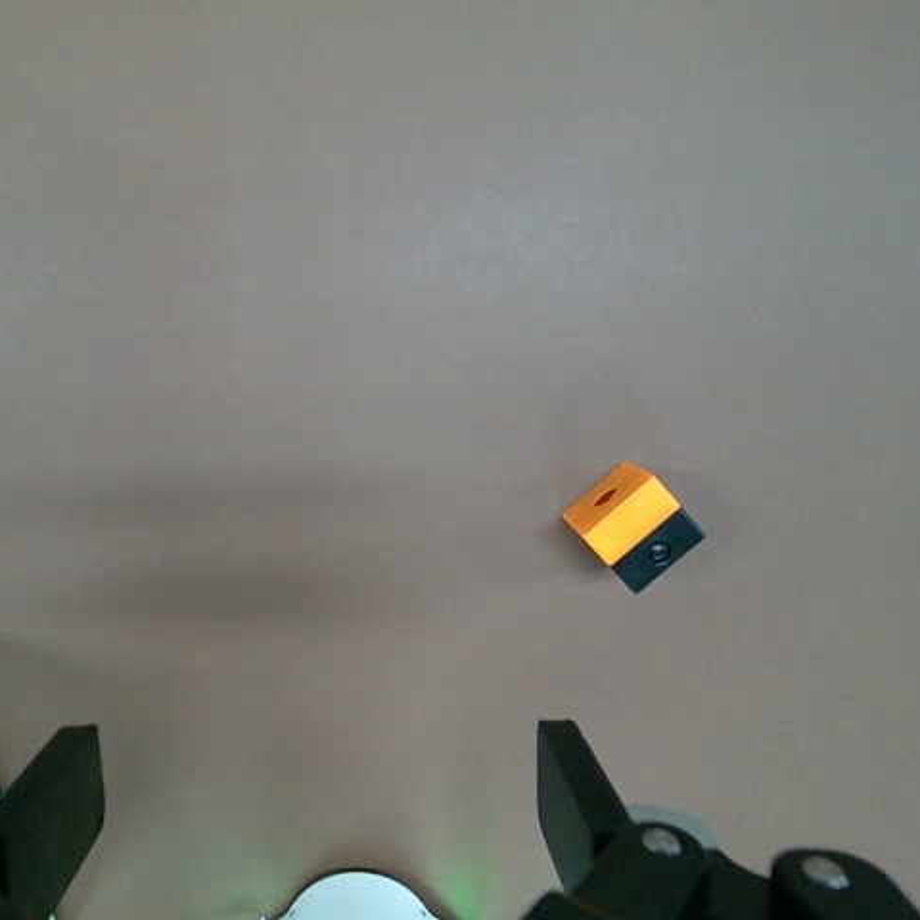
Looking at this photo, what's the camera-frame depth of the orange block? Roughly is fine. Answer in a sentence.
The camera is 57cm from the orange block.
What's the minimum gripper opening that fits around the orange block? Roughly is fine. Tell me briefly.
Around 7cm across.
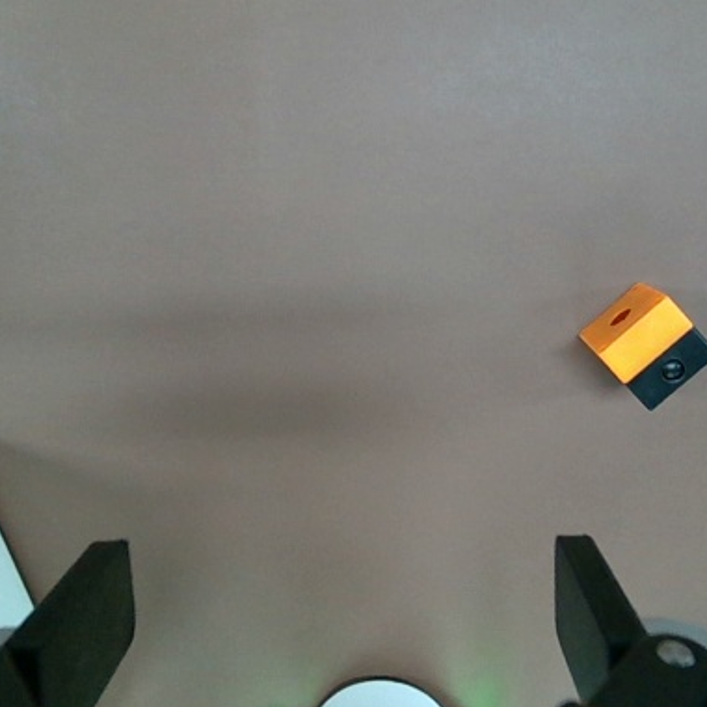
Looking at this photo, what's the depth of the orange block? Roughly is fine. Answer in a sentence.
The camera is 57cm from the orange block.
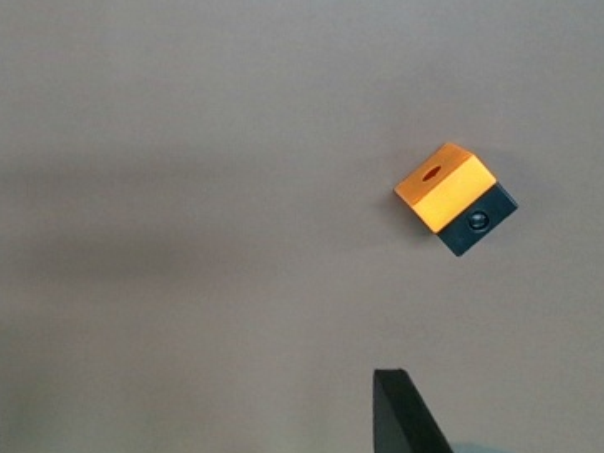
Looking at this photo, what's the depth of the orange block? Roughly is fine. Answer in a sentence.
The camera is 57cm from the orange block.
